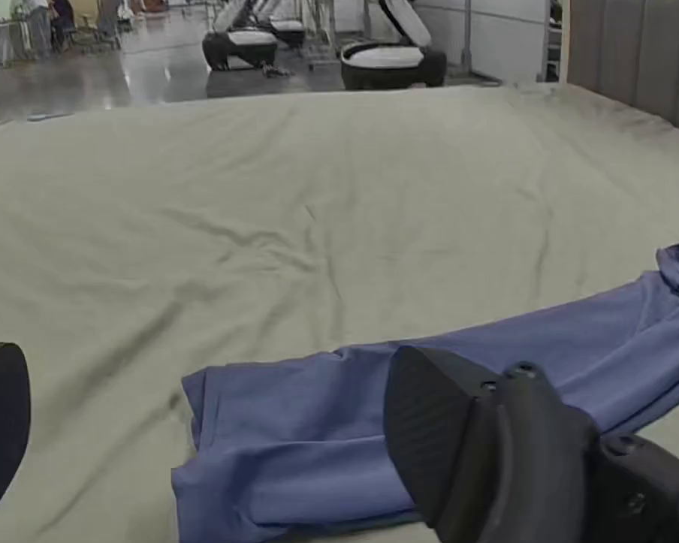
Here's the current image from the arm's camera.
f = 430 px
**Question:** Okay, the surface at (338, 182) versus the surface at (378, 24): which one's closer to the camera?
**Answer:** the surface at (338, 182)

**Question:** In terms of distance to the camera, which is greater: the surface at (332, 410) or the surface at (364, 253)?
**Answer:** the surface at (364, 253)

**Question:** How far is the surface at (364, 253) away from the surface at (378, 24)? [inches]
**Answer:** 197.1 in

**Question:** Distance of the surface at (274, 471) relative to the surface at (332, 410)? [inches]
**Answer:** 2.4 in

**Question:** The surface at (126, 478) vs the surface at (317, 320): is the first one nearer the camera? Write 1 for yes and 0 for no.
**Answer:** 1

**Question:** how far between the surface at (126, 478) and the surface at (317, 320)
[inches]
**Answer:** 8.1 in

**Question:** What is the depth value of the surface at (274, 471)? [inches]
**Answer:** 10.1 in

